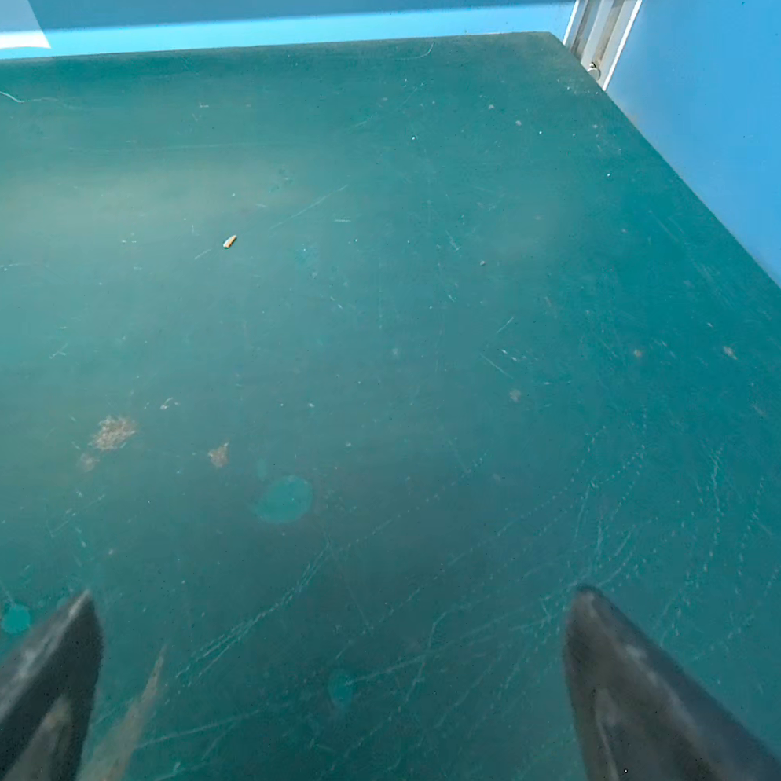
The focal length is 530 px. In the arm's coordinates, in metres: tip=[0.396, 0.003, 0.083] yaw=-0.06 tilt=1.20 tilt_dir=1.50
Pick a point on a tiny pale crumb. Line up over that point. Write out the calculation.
Tiny pale crumb: at (231, 241)
Where the gripper would land: (315, 709)
Offset right in the image ≈ -0.044 m
Offset up in the image ≈ 0.179 m
Image right, in the arm's axes = (cos(yaw), sin(yaw)) = (cos(-0.06), sin(-0.06)) = (0.998, -0.060)
Image up, in the arm's axes = (-sin(yaw), cos(yaw)) = (0.060, 0.998)
Move = offset right × image right + offset up × image up = -0.044 × (0.998, -0.060) + 0.179 × (0.060, 0.998) = (-0.033, 0.181) m
Goal = tip + move = (0.396, 0.003) + (-0.033, 0.181) = (0.363, 0.184) m
Length of the move = √((-0.033)² + 0.181²) = 0.184 m
Lined up before moving (within 0.02 m)? 0.184 ≥ 0.02, so no
